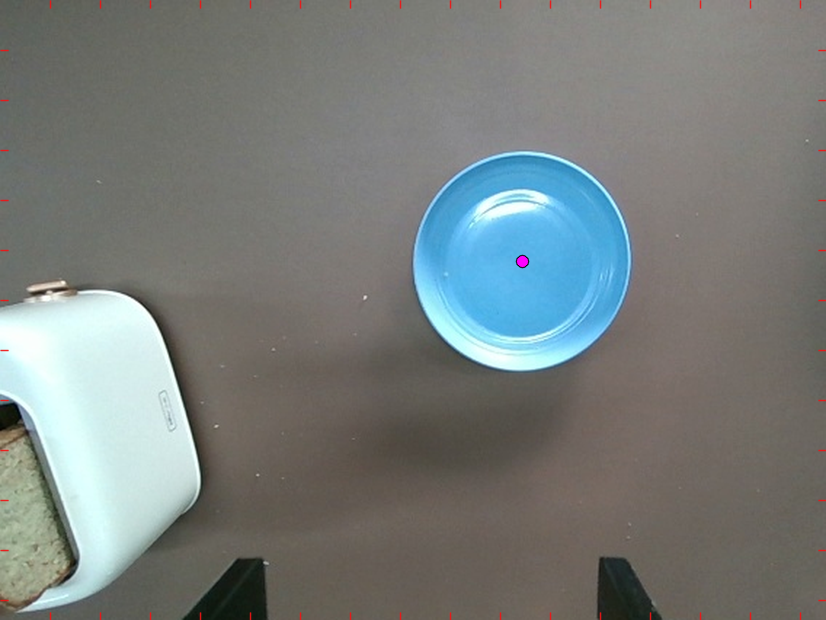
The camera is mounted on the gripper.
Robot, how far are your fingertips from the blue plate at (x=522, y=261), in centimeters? Around 40.2 cm, I'd say.
